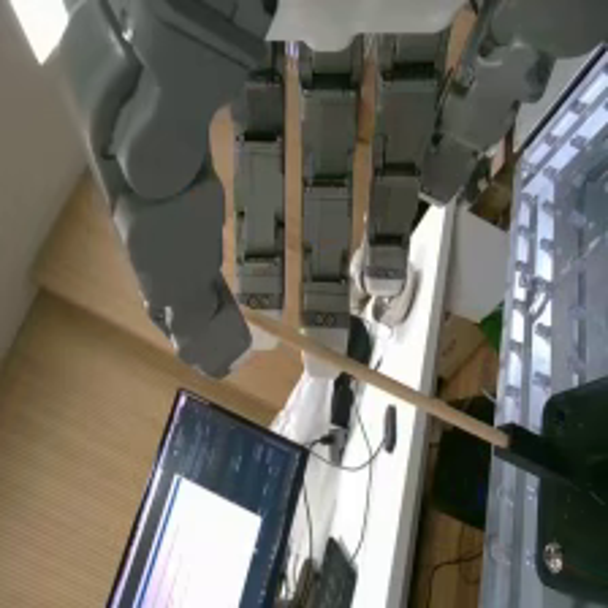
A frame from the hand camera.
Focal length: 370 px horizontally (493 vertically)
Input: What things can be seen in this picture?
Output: There is a grey robot hand, a wooden stick, a monitor, a white desk, some cables and a clear plastic structure with black parts.
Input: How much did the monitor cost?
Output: The photo can't show that.
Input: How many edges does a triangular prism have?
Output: A triangular prism has nine edges.
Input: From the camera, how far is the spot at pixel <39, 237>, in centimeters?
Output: 243 centimetres.
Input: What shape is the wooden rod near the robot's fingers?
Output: It is long, thin and straight.
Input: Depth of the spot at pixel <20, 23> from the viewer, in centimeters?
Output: 186 centimetres.
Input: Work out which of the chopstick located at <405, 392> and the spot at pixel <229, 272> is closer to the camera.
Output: The chopstick located at <405, 392>.
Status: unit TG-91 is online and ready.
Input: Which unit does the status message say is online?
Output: TG-91
